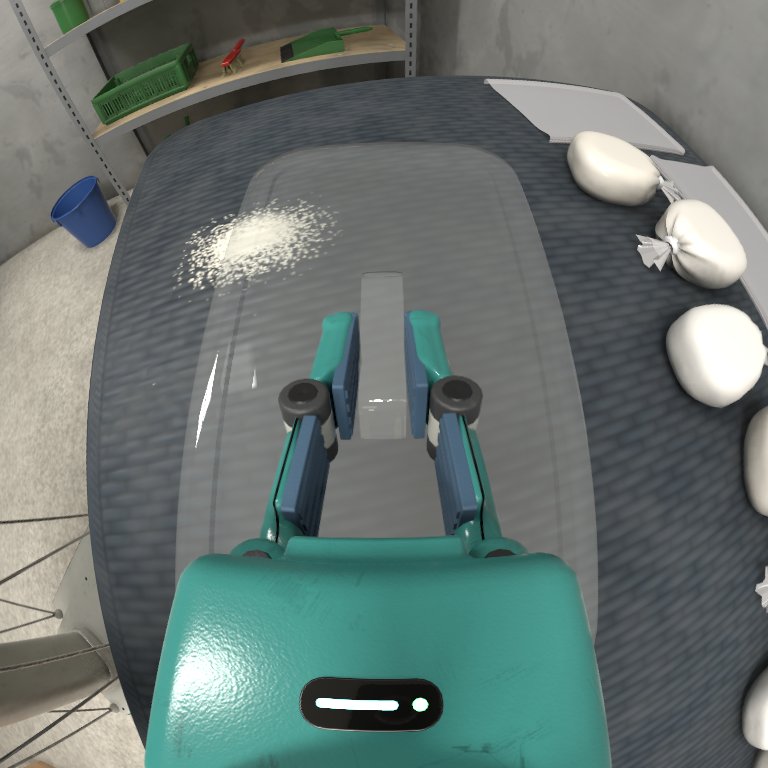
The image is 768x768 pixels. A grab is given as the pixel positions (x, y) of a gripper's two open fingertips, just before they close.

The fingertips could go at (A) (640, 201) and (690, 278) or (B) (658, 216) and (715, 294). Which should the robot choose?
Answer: B

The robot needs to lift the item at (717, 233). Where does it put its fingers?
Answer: [[659, 216], [716, 294]]

